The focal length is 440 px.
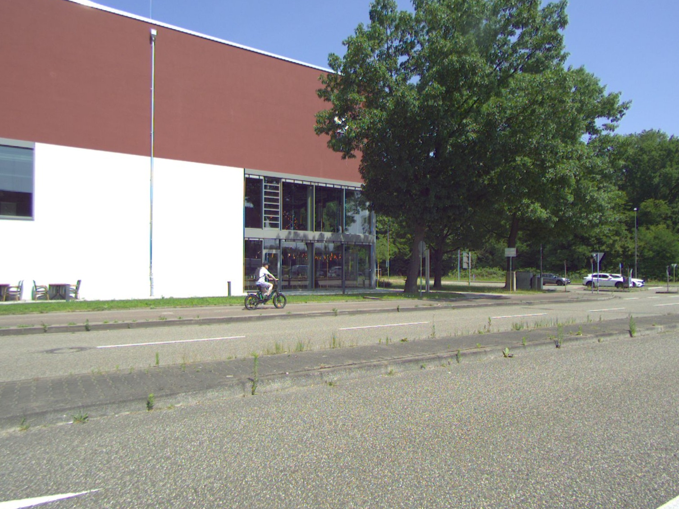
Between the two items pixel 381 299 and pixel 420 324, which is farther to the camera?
pixel 381 299

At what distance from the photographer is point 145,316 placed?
41.0ft

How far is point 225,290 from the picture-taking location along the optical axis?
72.7 ft

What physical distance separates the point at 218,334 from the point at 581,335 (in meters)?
7.29

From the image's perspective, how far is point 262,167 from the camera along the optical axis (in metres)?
27.0

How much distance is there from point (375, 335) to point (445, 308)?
360 inches

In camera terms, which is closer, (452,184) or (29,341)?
(29,341)

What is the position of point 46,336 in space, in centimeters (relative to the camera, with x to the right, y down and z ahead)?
(-657, 177, 947)

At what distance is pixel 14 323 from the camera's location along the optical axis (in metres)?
10.5

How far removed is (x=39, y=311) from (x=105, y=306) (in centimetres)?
199

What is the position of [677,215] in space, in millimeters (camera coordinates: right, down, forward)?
(53101, -5943, 74385)

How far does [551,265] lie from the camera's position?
76287 millimetres

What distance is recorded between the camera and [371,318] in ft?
43.9

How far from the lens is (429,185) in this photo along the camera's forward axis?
22.6 m

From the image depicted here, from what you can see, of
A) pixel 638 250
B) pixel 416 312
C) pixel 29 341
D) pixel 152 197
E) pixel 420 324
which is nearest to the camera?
pixel 29 341

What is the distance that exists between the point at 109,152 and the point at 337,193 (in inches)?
652

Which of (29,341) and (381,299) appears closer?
(29,341)

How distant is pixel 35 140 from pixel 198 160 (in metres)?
7.89

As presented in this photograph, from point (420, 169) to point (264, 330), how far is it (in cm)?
1587

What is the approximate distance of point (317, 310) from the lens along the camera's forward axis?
15649 mm

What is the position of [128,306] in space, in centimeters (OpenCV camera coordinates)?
(-711, 170, 1440)

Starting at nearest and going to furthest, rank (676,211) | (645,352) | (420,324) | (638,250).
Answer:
(645,352)
(420,324)
(638,250)
(676,211)

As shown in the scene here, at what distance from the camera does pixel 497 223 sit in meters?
44.2
